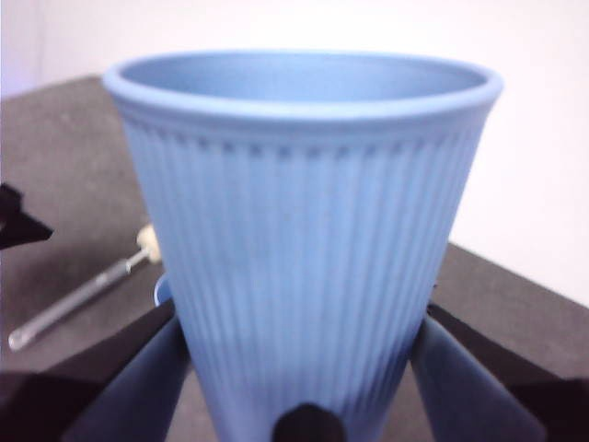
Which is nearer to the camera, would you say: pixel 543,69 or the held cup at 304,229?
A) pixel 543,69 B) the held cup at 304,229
B
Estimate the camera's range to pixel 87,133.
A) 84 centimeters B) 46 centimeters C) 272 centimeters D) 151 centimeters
A
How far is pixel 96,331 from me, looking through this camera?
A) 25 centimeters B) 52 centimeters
B
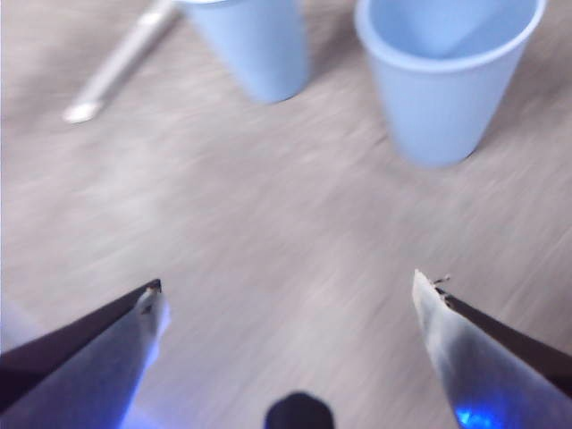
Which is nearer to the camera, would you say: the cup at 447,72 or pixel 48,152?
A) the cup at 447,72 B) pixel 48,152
A
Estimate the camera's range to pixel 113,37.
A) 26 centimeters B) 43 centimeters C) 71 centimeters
B
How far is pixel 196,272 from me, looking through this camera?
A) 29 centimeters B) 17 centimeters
A
